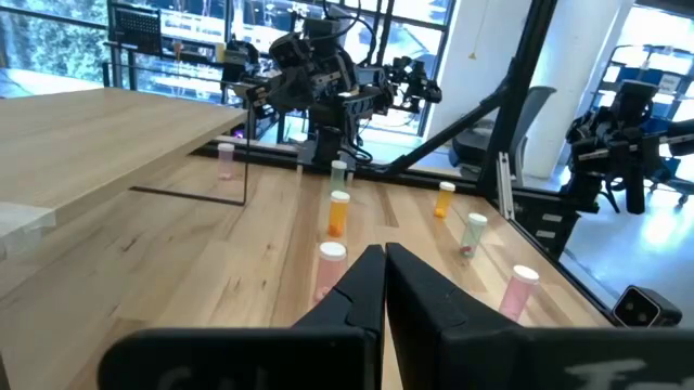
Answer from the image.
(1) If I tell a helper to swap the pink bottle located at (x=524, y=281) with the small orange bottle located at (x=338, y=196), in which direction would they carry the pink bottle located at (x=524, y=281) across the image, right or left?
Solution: left
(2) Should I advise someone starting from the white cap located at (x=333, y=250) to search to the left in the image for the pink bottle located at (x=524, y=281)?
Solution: no
